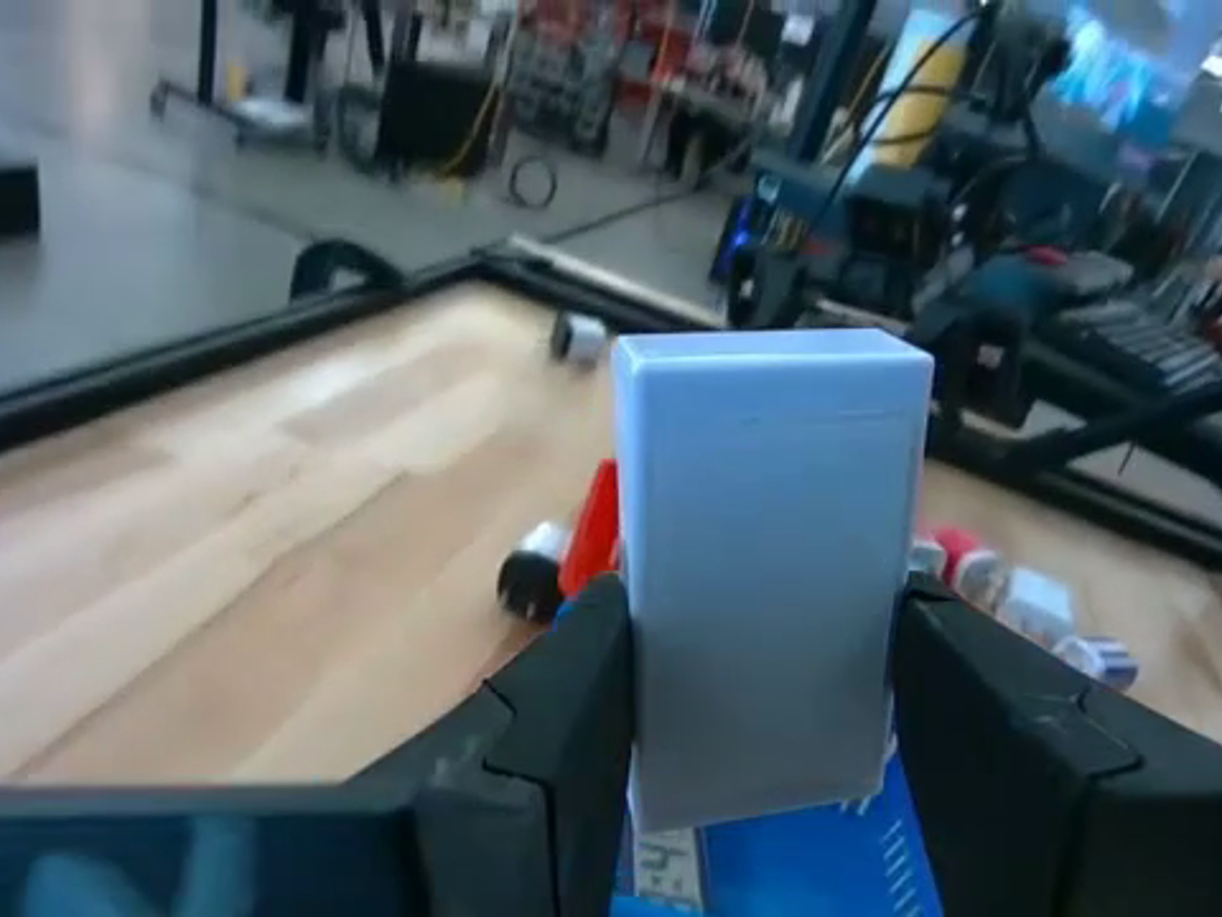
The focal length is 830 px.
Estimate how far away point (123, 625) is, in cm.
29.2
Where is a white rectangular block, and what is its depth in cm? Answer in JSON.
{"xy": [772, 419], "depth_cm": 8.6}
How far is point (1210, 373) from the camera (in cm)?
100.4
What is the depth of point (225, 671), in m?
0.289
